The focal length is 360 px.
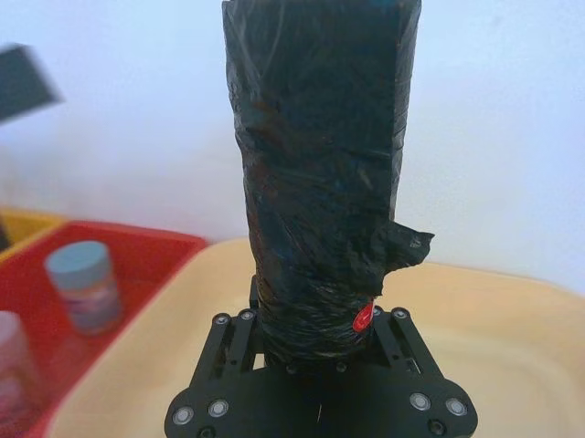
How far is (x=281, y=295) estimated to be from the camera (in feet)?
0.364

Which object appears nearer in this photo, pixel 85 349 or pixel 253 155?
pixel 253 155

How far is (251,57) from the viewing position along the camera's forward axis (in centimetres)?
7.4

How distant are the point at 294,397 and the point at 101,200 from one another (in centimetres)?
37.7

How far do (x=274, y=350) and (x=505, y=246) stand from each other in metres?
0.281

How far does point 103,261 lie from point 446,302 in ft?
1.047

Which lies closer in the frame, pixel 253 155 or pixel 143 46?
pixel 253 155

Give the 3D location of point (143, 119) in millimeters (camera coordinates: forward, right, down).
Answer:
(346, -141, -96)

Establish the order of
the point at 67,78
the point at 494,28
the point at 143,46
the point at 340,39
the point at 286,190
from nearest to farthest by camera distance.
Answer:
the point at 340,39 → the point at 286,190 → the point at 494,28 → the point at 143,46 → the point at 67,78

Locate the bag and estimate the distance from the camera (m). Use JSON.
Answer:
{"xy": [320, 164], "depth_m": 0.082}

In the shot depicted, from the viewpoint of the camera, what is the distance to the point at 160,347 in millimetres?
294

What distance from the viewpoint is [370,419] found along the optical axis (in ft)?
0.318

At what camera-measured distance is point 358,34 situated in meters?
0.067

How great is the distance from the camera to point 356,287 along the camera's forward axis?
105 millimetres

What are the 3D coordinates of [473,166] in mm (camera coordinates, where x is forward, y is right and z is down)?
(296, 152, -44)

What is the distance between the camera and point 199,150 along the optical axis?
34.7cm

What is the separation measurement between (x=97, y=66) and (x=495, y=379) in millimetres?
456

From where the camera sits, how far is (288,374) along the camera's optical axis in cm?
11.4
